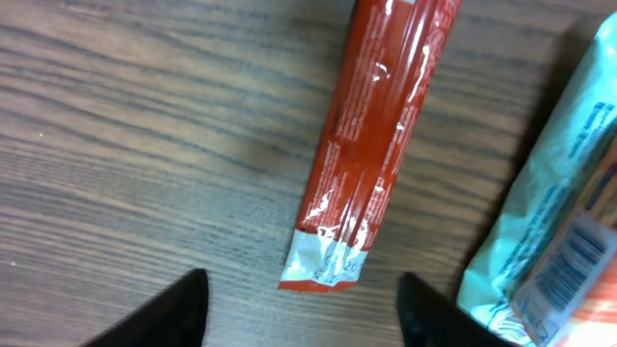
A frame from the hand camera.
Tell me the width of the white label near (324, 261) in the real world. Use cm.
2.9 cm
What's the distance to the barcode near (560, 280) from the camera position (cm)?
9.2 cm
